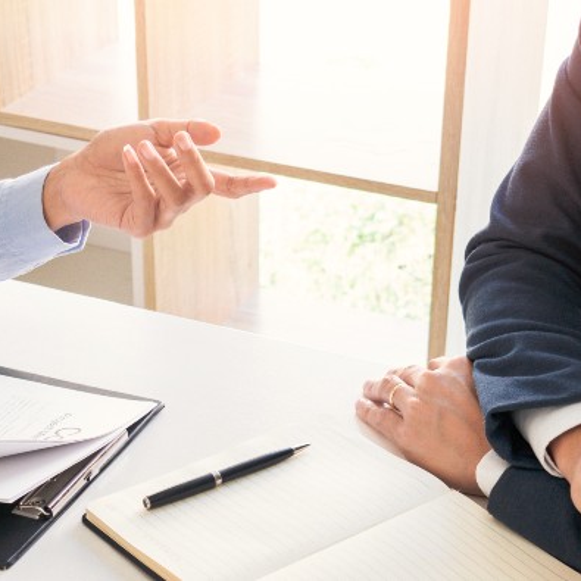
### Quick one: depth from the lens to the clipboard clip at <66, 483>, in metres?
1.49

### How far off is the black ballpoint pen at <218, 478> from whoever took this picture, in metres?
1.48

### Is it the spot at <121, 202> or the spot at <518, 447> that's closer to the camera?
spot at <518, 447>

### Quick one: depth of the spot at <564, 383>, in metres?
1.45

